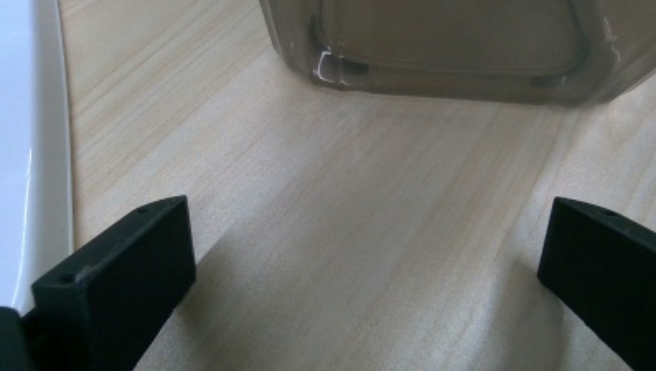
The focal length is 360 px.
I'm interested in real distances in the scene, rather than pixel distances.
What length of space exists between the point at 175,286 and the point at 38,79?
105 mm

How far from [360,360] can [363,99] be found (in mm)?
82

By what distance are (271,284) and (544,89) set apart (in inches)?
4.48

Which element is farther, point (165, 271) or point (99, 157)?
point (99, 157)

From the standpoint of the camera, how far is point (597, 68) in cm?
12.8

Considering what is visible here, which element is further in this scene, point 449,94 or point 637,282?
point 449,94

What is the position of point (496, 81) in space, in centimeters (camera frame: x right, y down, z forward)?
(6.1, -3.7, 12.7)

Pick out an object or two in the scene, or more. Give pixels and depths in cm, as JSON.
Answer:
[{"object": "lid", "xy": [18, 152], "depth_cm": 11.3}, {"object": "box", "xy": [454, 37], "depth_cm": 13.7}]

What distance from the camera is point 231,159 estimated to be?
0.374 ft

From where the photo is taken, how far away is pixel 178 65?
5.23 inches

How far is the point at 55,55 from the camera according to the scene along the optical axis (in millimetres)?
135

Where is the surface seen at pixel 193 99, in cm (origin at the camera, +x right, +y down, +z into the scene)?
(-4.7, -3.0, 12.5)

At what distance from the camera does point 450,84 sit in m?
0.127

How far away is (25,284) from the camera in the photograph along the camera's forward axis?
0.095m

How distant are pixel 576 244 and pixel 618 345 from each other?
20 millimetres

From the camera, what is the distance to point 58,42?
0.138m

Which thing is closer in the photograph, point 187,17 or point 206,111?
point 206,111

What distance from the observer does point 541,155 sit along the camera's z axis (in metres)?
0.114
